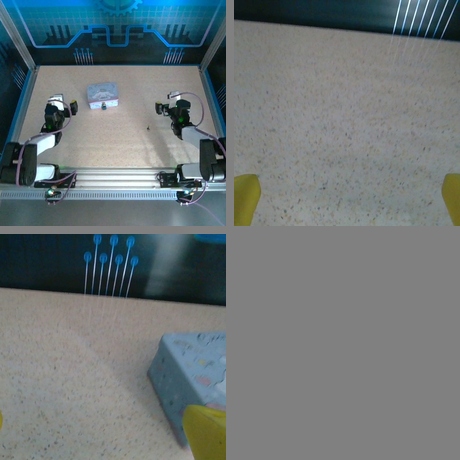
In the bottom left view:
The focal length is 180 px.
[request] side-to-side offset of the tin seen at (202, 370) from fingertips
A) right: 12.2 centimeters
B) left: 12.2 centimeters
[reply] A
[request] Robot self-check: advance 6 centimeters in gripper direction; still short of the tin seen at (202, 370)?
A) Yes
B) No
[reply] A
